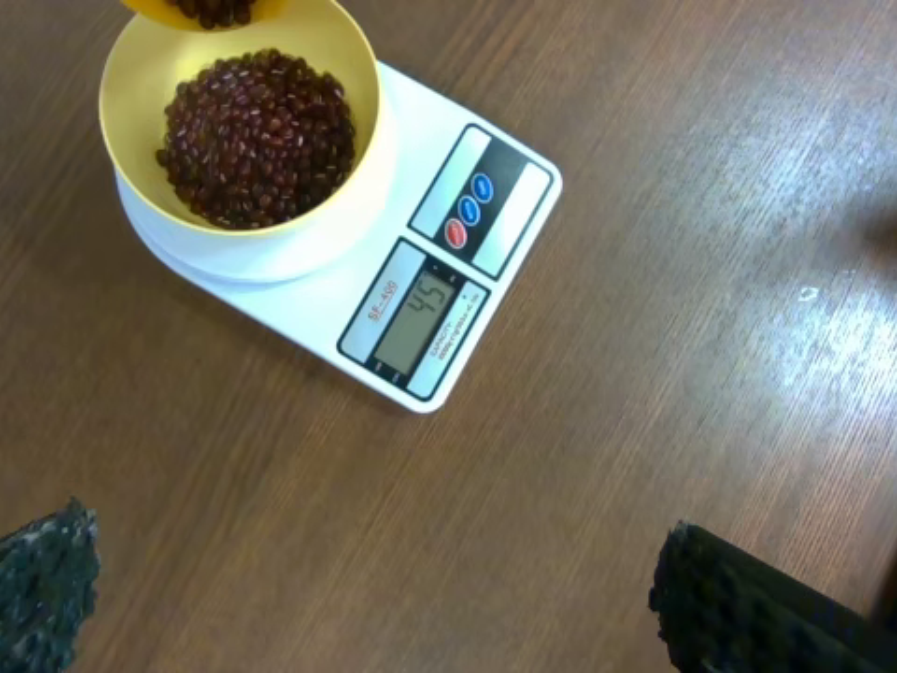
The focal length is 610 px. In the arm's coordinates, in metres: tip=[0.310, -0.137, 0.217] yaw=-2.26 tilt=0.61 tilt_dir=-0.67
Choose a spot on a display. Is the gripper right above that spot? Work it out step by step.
Display: at (398, 348)
Spot straight below the gripper: (389, 466)
Offset right in the image ~ 0.004 m
Offset up in the image ~ 0.060 m
Image right, in the arm's axes = (cos(yaw), sin(yaw)) = (cos(-2.26), sin(-2.26)) = (-0.636, -0.772)
Image up, in the arm's axes = (-sin(yaw), cos(yaw)) = (0.772, -0.636)
Move = offset right * image right + offset up * image up = 0.004 * (-0.636, -0.772) + 0.060 * (0.772, -0.636) = (0.044, -0.041) m
Target = tip + move = (0.310, -0.137) + (0.044, -0.041) = (0.354, -0.178) m
Length of the move = sqrt(0.044**2 + (-0.041)**2) = 0.060 m
Lined up (within 0.02 m)? 0.060 >= 0.02, so no
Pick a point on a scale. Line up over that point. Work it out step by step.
Scale: at (378, 288)
Spot straight below the gripper: (389, 466)
Offset right in the image ~ -0.007 m
Offset up in the image ~ 0.090 m
Image right, in the arm's axes = (cos(yaw), sin(yaw)) = (cos(-2.26), sin(-2.26)) = (-0.636, -0.772)
Image up, in the arm's axes = (-sin(yaw), cos(yaw)) = (0.772, -0.636)
Move = offset right * image right + offset up * image up = -0.007 * (-0.636, -0.772) + 0.090 * (0.772, -0.636) = (0.074, -0.052) m
Target = tip + move = (0.310, -0.137) + (0.074, -0.052) = (0.384, -0.189) m
Length of the move = sqrt(0.074**2 + (-0.052)**2) = 0.090 m
Already lined up (within 0.02 m)? 0.090 >= 0.02, so no
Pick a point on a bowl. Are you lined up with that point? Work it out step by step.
Bowl: at (163, 55)
Spot straight below the gripper: (389, 466)
Offset right in the image ~ -0.107 m
Offset up in the image ~ 0.189 m
Image right, in the arm's axes = (cos(yaw), sin(yaw)) = (cos(-2.26), sin(-2.26)) = (-0.636, -0.772)
Image up, in the arm's axes = (-sin(yaw), cos(yaw)) = (0.772, -0.636)
Move = offset right * image right + offset up * image up = -0.107 * (-0.636, -0.772) + 0.189 * (0.772, -0.636) = (0.214, -0.038) m
Target = tip + move = (0.310, -0.137) + (0.214, -0.038) = (0.524, -0.175) m
Length of the move = sqrt(0.214**2 + (-0.038)**2) = 0.217 m
Lined up (within 0.02 m)? 0.217 >= 0.02, so no
